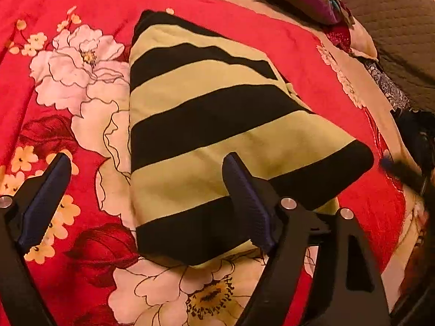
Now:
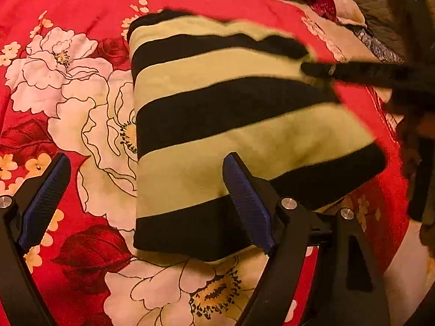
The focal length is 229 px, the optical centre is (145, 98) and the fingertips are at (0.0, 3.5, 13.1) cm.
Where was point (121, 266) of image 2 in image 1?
[129, 263]
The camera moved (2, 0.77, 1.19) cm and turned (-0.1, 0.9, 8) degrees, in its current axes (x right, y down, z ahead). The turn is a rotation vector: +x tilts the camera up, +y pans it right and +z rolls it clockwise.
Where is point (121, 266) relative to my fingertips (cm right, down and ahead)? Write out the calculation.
Same point in image 1: (129, 263)
Lens distortion: too large to triangulate
Depth ≈ 12.7 cm
Right of the camera ≈ -1.7 cm
Down from the camera ≈ 11.7 cm
From the fingertips = (right, down, depth) - fingertips = (-1.7, 11.7, 12.7) - (0.0, 3.5, 13.1) = (-1.7, 8.2, -0.4) cm
Between the fingers? no
